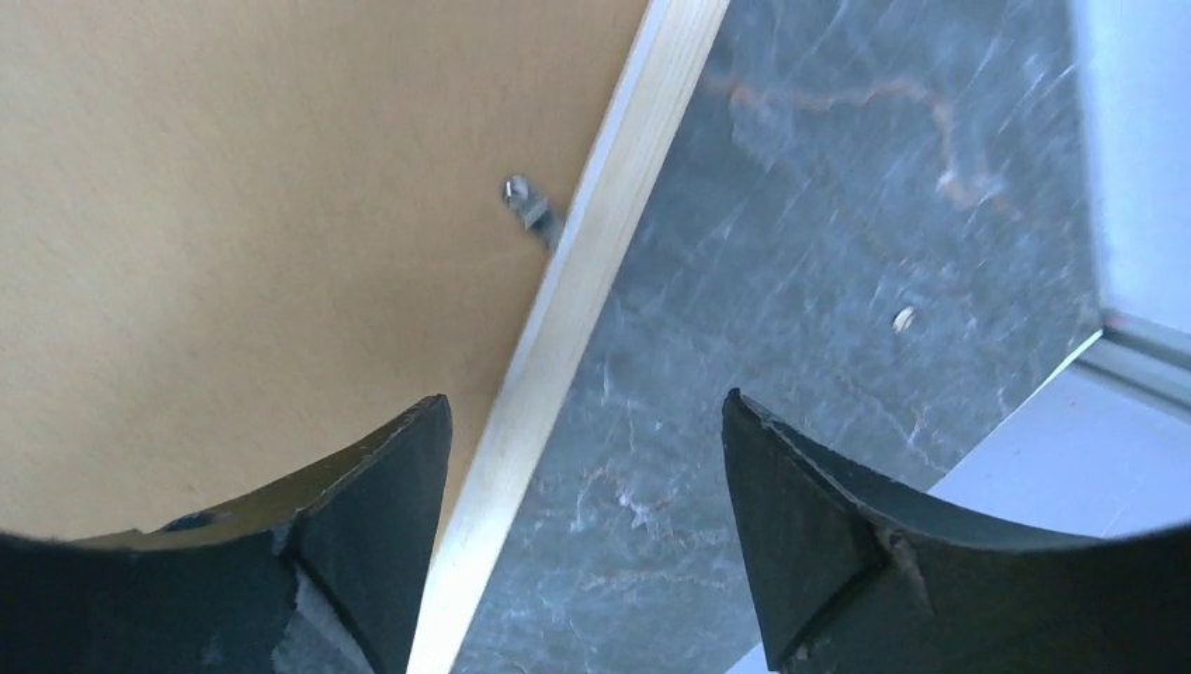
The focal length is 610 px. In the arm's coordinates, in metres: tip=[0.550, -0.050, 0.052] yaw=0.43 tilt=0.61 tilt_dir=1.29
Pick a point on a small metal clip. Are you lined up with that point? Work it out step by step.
Small metal clip: pixel (527, 202)
Where the gripper would land if lowered straight down: (538, 350)
Gap right in the picture ≈ 0.000 m
Gap up in the picture ≈ 0.043 m
Picture right, in the arm's axes = (cos(yaw), sin(yaw)) = (cos(0.43), sin(0.43)) = (0.909, 0.417)
Picture up, in the arm's axes = (-sin(yaw), cos(yaw)) = (-0.417, 0.909)
Move = gap right * picture right + gap up * picture up = 0.000 * (0.909, 0.417) + 0.043 * (-0.417, 0.909) = (-0.018, 0.039) m
Goal = tip + move = (0.550, -0.050) + (-0.018, 0.039) = (0.532, -0.011) m
Length of the move = sqrt((-0.018)^2 + 0.039^2) = 0.043 m
Lined up (within 0.02 m)? 0.043 >= 0.02, so no
